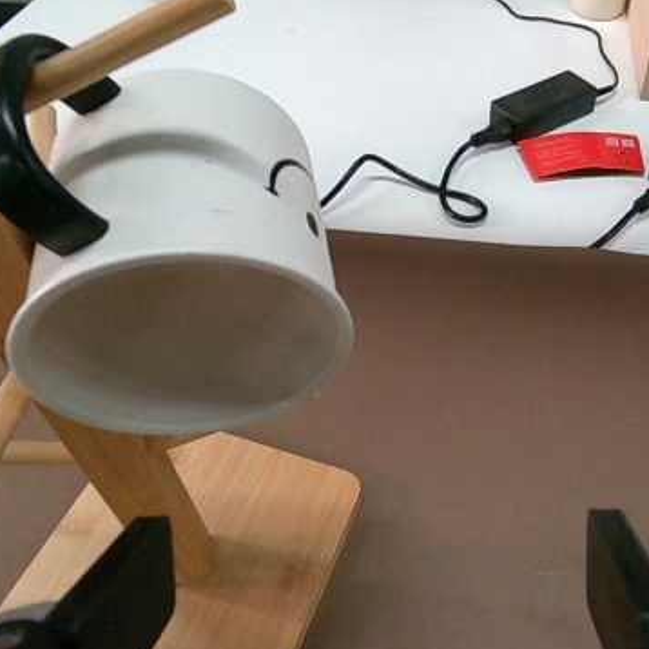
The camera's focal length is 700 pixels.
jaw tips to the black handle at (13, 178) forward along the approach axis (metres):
0.007
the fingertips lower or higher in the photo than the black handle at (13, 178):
lower
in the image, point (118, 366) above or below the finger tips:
above
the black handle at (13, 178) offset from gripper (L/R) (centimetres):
left 8.7
